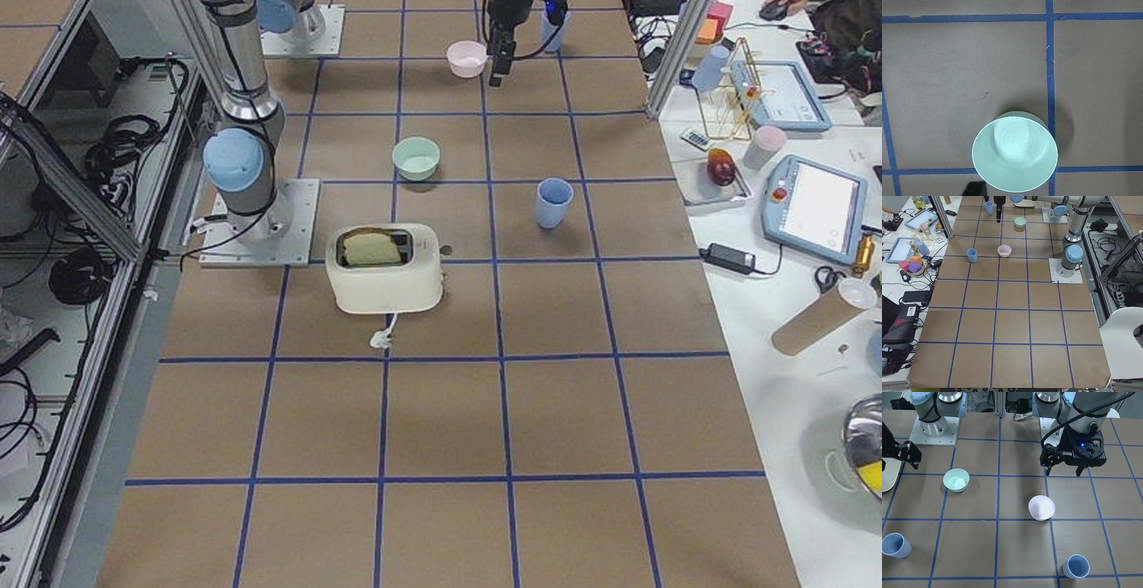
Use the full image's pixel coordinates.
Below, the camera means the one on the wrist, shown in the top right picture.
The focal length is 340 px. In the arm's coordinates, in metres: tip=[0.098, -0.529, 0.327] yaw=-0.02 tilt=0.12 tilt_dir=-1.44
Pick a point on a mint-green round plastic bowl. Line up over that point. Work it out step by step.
Mint-green round plastic bowl: at (1014, 152)
Going straight down, the gripper lands at: (1069, 55)
Gap right in the image ≈ -0.087 m
Gap up in the image ≈ -0.152 m
Image right, in the arm's axes = (cos(yaw), sin(yaw)) = (cos(-0.02), sin(-0.02)) = (1.000, -0.020)
Image up, in the arm's axes = (-sin(yaw), cos(yaw)) = (0.020, 1.000)
Move = gap right × image right + gap up × image up = -0.087 × (1.000, -0.020) + (-0.152) × (0.020, 1.000) = (-0.090, -0.150) m
Target = tip + move = (0.098, -0.529) + (-0.090, -0.150) = (0.008, -0.679) m
Length of the move = √((-0.090)² + (-0.150)²) = 0.175 m
Already lined up (within 0.02 m)? 0.175 ≥ 0.02, so no
